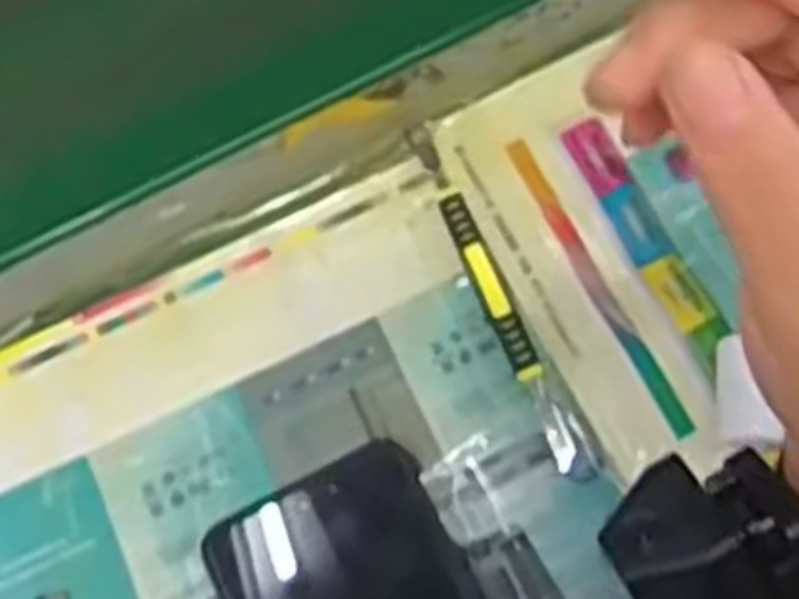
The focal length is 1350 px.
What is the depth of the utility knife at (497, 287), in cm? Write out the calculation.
Opposite edges: (444, 191), (536, 384)
Physical size across the line of sight ≈ 8.0 cm
Size in pixels = √((536 - 444)² + (384 - 191)²) = 214 px
Distance = focal length · physical size / size in pixels = 1350 · 8.0 / 214 = 50.5 cm
